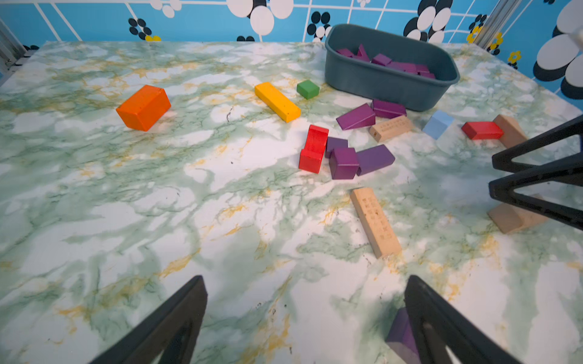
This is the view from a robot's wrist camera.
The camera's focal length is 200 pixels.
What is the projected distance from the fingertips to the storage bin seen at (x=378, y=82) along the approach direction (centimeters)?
32.8 centimeters.

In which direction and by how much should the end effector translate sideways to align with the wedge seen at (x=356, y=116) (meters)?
Probably 0.092 meters to the right.

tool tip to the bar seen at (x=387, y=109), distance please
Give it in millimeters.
343 millimeters from the fingertips.

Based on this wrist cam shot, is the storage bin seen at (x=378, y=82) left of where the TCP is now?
no

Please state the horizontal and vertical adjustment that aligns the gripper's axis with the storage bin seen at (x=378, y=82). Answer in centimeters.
Move the gripper 13.6 centimeters to the right and 5.4 centimeters up.

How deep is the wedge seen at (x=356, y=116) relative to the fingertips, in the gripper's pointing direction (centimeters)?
Something like 28.0 centimeters.

